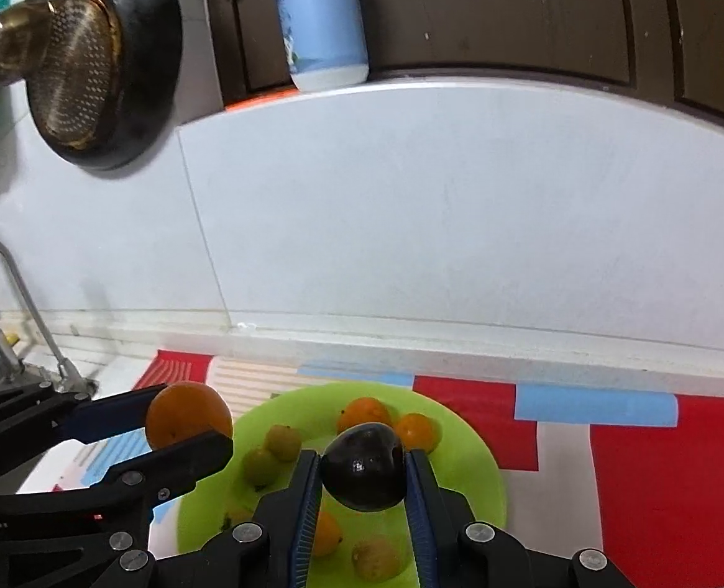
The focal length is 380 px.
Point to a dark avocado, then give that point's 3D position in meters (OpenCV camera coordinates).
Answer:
(365, 475), at (0.001, 0.048, 0.093)

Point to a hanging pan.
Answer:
(107,61)

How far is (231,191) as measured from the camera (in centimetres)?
29.1

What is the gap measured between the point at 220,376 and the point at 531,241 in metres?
0.295

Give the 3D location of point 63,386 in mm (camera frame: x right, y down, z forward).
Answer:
(-357, 93, 345)

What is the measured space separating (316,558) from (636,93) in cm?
41.0

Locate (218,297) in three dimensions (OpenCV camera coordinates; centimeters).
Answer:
(-13.9, 0.1, 35.4)

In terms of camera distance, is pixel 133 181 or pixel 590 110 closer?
pixel 590 110

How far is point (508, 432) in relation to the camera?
0.854 feet

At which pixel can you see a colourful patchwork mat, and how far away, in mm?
(668, 489), 184 mm

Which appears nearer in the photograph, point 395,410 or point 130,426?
point 130,426

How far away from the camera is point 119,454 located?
0.893 ft

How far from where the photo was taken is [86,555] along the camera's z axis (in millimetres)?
62

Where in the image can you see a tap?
(0, 343)

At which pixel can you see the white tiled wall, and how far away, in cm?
(481, 208), 24.8 cm

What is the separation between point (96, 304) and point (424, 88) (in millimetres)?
458

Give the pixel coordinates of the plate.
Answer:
(474, 489)

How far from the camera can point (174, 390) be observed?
14.6cm

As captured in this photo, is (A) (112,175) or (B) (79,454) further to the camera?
(A) (112,175)

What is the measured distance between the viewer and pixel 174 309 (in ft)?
1.244

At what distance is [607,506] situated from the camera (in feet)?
0.622

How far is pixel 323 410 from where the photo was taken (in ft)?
0.943

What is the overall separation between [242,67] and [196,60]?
0.044 m
